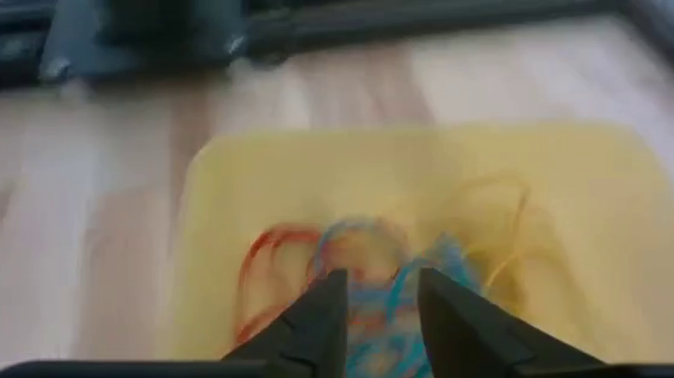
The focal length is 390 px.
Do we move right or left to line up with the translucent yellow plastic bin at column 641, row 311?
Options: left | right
right
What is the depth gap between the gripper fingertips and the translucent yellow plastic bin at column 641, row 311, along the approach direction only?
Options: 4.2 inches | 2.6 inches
2.6 inches
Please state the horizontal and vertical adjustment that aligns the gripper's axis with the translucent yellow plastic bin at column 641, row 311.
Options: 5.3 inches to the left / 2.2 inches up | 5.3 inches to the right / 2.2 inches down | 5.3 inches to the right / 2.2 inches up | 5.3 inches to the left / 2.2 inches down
5.3 inches to the right / 2.2 inches down
